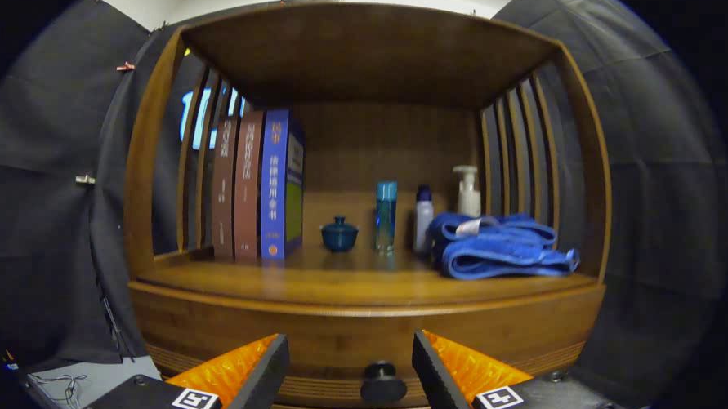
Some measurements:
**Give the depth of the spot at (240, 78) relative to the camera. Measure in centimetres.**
~41.4 centimetres.

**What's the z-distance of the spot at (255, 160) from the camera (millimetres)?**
~389 millimetres.

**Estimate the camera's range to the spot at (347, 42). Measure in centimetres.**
~33.2 centimetres.

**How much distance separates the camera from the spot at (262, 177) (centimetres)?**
~39.0 centimetres.

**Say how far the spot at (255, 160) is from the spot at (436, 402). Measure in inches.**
~16.1 inches.

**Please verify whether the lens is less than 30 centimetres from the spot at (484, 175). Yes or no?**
No.

